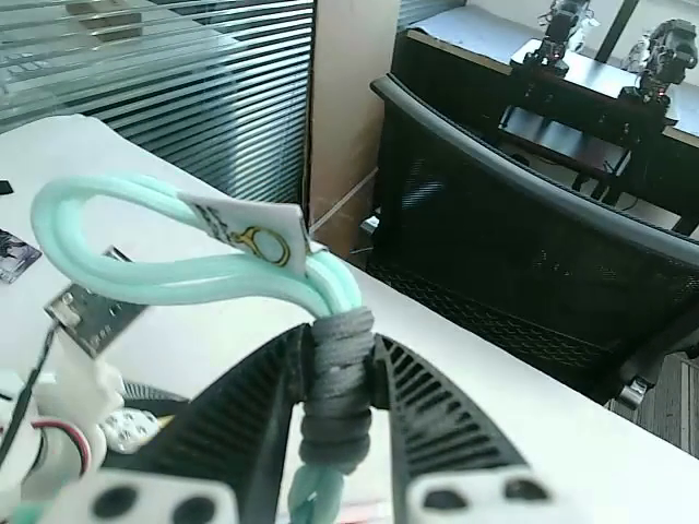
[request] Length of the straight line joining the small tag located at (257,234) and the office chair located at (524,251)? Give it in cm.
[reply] 62.0 cm
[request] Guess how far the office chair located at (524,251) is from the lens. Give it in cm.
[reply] 68.9 cm
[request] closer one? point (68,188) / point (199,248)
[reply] point (68,188)
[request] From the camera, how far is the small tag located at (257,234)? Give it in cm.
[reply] 12.4 cm
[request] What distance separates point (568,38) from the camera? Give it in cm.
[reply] 129.6 cm
